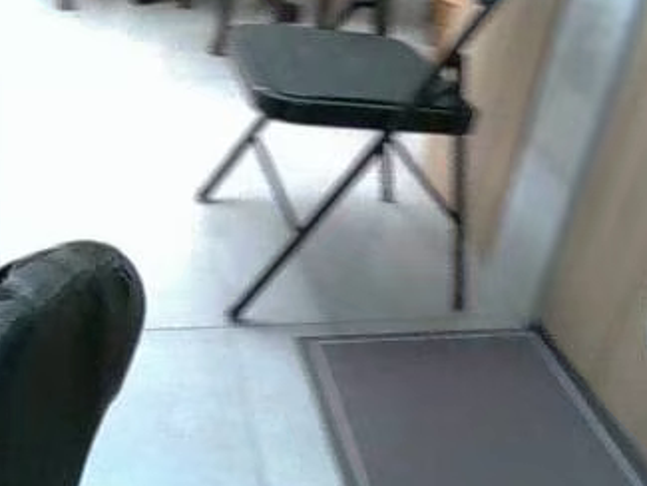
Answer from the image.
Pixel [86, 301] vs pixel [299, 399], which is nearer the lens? pixel [86, 301]
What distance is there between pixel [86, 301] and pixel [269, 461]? 105.9 cm
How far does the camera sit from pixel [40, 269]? 8.5 cm
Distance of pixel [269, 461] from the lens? 110.5 cm
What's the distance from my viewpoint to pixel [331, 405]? 121.7 cm
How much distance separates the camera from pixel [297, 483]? 108.0 cm
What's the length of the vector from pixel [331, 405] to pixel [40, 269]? 115.9 cm
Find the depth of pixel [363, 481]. 110.2 cm
